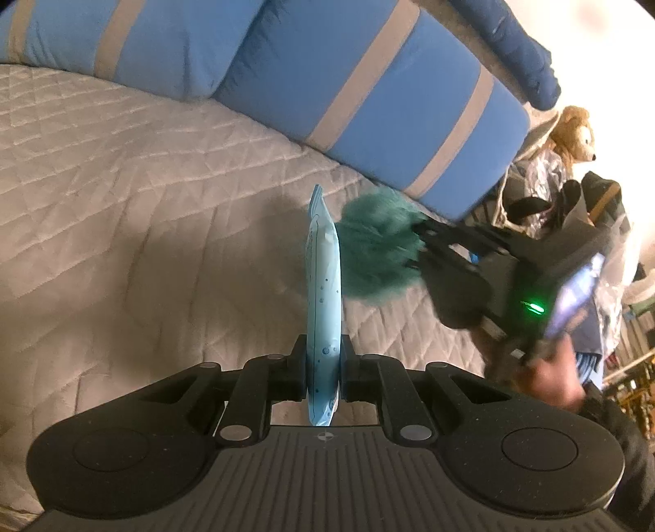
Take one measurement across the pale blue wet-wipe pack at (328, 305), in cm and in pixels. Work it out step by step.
Actual size ≈ 1.2 cm
Edges: (308, 305), (341, 305)
Size in pixels = 341 − 308 = 33 px
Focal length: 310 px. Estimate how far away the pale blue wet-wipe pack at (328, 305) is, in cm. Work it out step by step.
Depth = focal length × actual size / size in pixels = 310 × 1.2 / 33 = 11.3 cm
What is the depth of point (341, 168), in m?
0.497
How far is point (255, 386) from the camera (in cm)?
7.8
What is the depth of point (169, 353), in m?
0.209
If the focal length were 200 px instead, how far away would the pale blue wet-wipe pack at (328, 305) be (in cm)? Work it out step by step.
Depth = focal length × actual size / size in pixels = 200 × 1.2 / 33 = 7.3 cm
